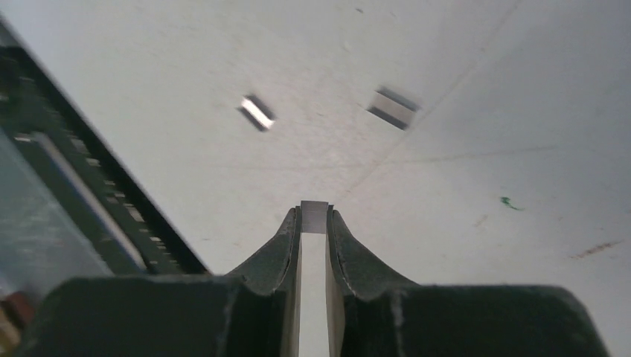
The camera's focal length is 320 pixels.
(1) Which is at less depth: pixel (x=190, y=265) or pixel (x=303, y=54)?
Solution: pixel (x=303, y=54)
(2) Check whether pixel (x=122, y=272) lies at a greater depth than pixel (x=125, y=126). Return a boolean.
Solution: True
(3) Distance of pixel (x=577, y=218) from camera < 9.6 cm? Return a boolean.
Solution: False
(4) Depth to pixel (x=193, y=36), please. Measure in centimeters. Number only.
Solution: 24.0
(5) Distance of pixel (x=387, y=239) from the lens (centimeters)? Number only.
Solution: 22.0
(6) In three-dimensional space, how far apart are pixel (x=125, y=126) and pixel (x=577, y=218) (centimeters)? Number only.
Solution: 35.9
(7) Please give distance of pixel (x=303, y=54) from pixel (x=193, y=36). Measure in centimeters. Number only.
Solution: 9.6
